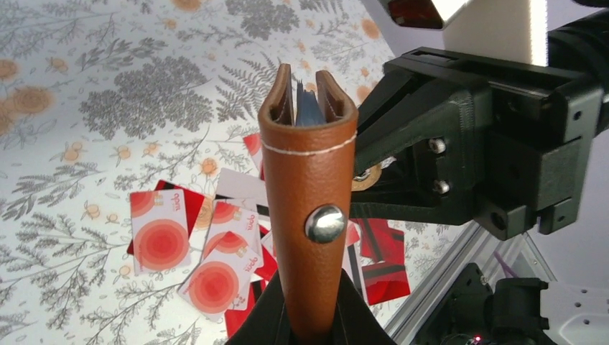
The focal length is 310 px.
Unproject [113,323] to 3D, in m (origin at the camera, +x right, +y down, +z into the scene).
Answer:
(-0.182, 0.144, 0.290)

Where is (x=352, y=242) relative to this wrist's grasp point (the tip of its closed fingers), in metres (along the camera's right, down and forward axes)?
(0.067, 0.068, 0.356)

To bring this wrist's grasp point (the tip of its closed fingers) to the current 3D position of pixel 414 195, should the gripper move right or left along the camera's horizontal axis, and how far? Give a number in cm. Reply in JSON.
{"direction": "right", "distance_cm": 5.1}

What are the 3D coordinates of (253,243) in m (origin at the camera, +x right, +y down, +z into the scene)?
(-0.064, 0.087, 0.378)

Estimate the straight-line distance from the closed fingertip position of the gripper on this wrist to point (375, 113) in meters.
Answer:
0.081

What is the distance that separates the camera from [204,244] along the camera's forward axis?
13.91 inches

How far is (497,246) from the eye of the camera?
616mm

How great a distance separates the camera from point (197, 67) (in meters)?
0.417

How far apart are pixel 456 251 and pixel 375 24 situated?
47.9 centimetres

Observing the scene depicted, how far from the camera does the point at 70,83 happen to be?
1.100 feet

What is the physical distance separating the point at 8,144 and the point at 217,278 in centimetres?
24.1

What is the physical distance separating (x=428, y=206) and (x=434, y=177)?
1.5cm

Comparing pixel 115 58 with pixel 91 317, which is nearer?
pixel 91 317

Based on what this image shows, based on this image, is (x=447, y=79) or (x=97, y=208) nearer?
(x=447, y=79)

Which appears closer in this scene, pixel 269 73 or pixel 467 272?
pixel 269 73

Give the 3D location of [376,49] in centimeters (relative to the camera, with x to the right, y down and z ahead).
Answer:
(14.3, -24.5, 62.4)

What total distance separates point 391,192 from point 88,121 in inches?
13.23

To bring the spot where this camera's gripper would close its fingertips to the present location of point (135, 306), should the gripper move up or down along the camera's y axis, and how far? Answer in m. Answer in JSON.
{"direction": "down", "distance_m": 0.098}

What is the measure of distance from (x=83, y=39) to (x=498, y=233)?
0.445 metres

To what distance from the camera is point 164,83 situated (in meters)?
0.388

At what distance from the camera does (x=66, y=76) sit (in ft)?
1.101

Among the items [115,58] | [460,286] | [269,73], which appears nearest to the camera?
[115,58]

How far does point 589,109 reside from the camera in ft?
0.319

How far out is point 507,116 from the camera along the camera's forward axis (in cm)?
11.7

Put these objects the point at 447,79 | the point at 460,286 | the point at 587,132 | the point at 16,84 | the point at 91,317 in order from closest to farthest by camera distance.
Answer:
the point at 587,132 < the point at 447,79 < the point at 91,317 < the point at 16,84 < the point at 460,286

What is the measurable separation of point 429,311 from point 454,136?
1.460 ft

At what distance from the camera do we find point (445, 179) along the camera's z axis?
0.135 meters
